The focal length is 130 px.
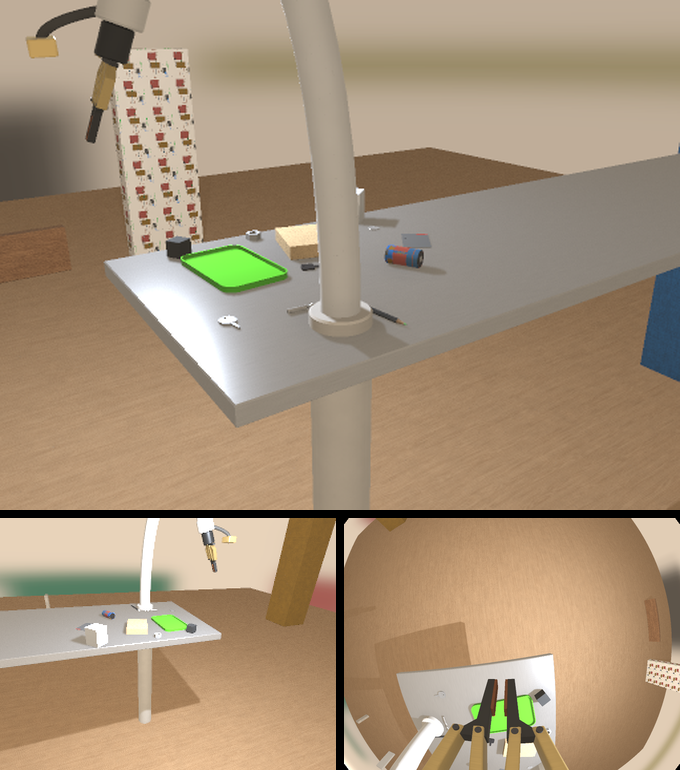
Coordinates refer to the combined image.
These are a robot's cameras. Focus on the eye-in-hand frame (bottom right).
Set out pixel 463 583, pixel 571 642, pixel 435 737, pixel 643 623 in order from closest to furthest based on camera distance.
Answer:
pixel 435 737
pixel 463 583
pixel 571 642
pixel 643 623

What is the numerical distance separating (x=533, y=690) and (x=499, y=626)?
0.88 meters

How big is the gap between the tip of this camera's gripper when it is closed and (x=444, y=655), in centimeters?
122.7

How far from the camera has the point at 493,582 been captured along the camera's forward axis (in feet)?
3.77

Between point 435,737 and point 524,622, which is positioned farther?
point 524,622

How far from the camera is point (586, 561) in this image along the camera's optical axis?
3.954ft

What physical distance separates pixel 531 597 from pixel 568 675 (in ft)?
2.91

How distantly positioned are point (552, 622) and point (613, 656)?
98.8 cm

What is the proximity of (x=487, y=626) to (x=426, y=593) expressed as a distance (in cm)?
80.3

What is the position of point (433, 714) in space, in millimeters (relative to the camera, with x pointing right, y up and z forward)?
(-280, -250, 349)

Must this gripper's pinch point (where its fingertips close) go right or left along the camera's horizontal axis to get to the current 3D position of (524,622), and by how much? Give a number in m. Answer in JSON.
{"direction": "right", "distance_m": 0.130}

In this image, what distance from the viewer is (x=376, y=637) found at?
41.59 inches

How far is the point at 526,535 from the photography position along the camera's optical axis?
114.0 centimetres

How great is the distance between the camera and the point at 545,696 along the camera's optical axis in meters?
0.34

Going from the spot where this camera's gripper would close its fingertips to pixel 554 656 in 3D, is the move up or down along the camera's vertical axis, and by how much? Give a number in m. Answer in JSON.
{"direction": "down", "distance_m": 0.080}

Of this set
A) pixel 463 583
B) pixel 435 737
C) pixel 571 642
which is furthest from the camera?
pixel 571 642

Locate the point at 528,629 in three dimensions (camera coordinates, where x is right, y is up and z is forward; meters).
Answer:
(0.151, 0.143, 1.194)

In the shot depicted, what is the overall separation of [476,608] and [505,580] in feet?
1.27

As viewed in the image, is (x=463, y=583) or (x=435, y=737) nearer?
(x=435, y=737)

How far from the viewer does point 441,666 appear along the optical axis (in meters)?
1.15

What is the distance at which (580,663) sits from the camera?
4.111 feet

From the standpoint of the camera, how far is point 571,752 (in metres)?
1.34

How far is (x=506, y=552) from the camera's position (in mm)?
1138

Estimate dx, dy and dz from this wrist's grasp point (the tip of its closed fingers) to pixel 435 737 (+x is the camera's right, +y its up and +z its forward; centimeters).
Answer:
(-29.0, -33.0, 22.7)

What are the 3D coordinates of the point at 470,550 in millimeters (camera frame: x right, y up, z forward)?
(-463, 1038, 1108)

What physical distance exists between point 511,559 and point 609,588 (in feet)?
4.32

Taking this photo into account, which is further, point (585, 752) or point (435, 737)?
point (585, 752)
